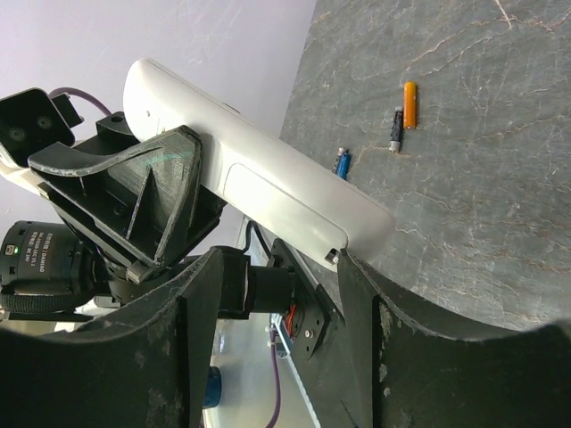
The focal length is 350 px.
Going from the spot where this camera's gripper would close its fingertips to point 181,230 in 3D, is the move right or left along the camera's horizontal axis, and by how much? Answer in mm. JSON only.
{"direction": "left", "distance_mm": 51}

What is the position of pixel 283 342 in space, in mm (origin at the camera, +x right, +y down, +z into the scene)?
(-1, 185, 501)

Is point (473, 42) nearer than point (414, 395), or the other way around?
point (414, 395)

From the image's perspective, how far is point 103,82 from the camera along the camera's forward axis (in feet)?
1.899

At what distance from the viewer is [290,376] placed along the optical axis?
464mm

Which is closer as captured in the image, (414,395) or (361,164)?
(414,395)

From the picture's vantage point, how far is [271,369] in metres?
0.521

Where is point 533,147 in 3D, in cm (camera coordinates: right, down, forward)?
(15.5, -4.2, 21.4)

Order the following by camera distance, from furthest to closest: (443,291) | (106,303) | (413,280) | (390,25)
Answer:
1. (390,25)
2. (106,303)
3. (413,280)
4. (443,291)

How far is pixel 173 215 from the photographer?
16.9cm

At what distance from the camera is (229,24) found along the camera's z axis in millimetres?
594

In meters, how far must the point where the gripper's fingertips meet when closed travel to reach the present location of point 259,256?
0.482

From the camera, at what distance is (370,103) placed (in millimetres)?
383

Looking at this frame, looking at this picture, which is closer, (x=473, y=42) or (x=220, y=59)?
(x=473, y=42)

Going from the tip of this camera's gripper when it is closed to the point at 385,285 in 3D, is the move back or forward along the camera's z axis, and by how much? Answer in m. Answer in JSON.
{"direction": "back", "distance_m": 0.047}

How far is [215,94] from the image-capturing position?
63.7 centimetres

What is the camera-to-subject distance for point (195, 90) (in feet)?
0.508

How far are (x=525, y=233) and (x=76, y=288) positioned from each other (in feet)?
1.025

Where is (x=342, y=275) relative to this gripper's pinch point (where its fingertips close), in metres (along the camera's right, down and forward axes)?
(0.025, 0.006, -0.013)

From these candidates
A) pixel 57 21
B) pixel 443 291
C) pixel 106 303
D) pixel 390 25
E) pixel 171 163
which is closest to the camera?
pixel 171 163

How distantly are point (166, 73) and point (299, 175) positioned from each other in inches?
3.00

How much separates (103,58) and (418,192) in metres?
0.544

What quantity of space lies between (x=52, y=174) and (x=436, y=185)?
270 mm

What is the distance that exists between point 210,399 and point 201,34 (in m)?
0.712

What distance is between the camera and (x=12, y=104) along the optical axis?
21.4cm

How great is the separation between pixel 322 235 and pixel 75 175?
0.136 meters

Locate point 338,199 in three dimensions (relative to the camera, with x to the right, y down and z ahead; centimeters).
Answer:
(2.2, -0.6, 14.3)
